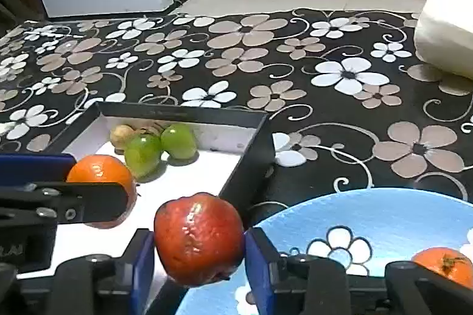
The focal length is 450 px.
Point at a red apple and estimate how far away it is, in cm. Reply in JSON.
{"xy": [197, 230], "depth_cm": 13.6}
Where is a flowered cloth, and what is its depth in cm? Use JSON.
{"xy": [360, 115], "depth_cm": 37.0}
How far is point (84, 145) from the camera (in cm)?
40.4
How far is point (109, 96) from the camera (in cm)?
50.7
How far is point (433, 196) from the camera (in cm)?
23.4
